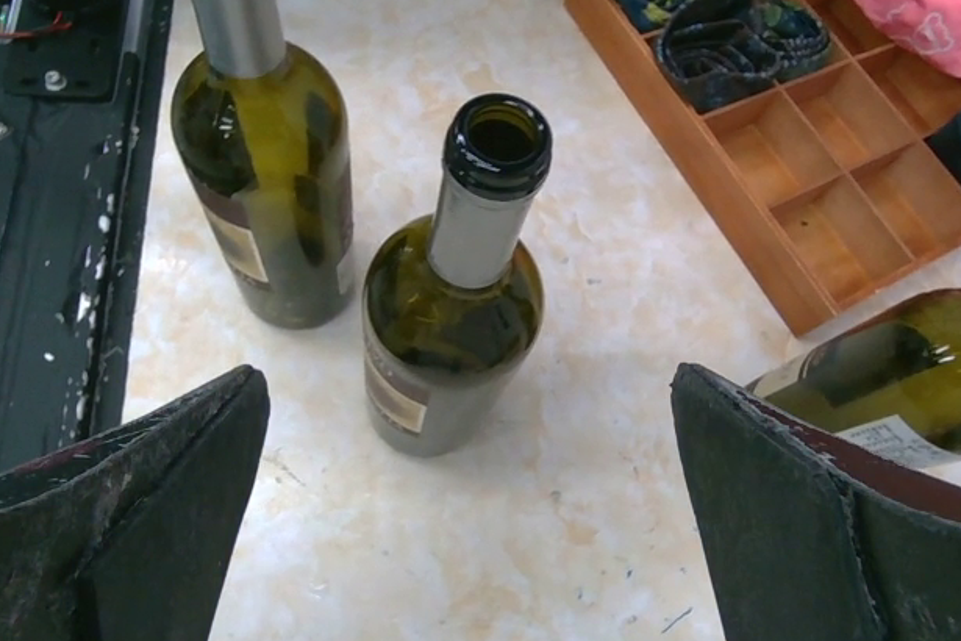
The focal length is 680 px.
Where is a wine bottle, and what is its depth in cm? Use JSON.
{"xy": [260, 128], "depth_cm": 26.6}
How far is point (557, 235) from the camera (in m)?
0.505
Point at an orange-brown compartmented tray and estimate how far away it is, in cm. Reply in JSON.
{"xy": [825, 188], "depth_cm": 52.4}
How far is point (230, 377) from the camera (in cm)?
13.4
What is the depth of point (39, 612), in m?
0.072
